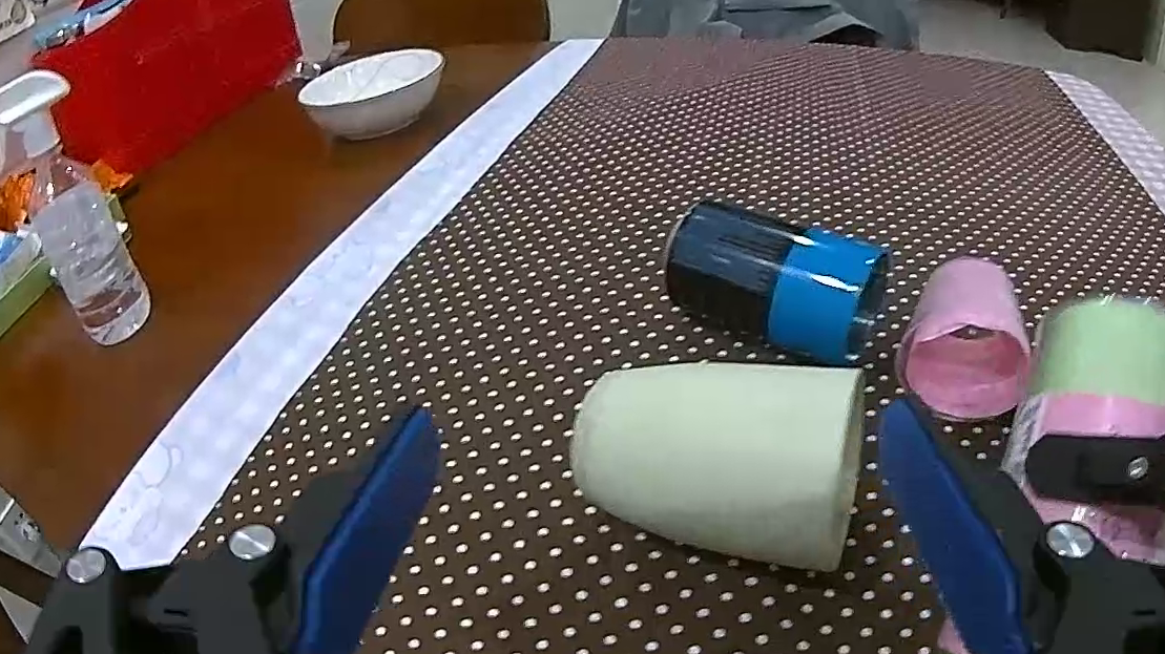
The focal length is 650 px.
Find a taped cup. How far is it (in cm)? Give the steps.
Location: (773, 286)
Endpoints: (754, 341), (788, 223)
Span in the image = √((788 − 754)² + (341 − 223)²) = 123 px
True span ≈ 6.3 cm
Distance = focal length × true span / span in the image = 650 × 6.3 / 123 = 33.3 cm
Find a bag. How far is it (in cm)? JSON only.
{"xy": [174, 49], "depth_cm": 65.2}
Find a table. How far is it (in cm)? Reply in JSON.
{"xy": [652, 637], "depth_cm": 21.2}
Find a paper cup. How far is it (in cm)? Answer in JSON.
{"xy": [721, 464], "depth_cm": 21.1}
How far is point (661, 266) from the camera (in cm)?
41.9
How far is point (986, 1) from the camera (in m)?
4.12
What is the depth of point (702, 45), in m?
0.82
